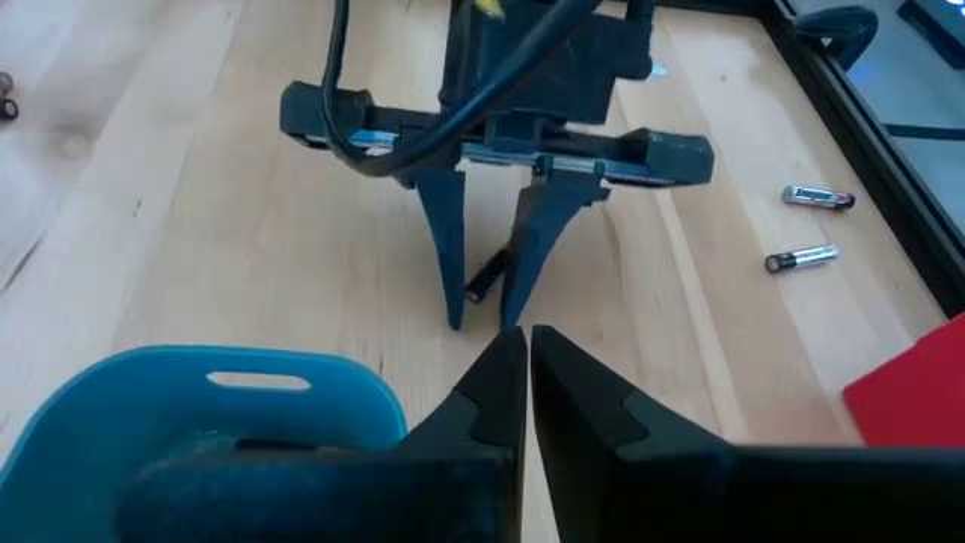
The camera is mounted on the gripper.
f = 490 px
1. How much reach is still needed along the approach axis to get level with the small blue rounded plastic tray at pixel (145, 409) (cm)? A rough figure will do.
Roughly 4 cm
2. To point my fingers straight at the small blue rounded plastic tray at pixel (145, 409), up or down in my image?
Down
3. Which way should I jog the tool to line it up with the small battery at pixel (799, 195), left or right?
Right
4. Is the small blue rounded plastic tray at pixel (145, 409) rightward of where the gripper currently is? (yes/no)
No
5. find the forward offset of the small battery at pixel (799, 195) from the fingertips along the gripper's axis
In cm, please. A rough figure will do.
Roughly 21 cm
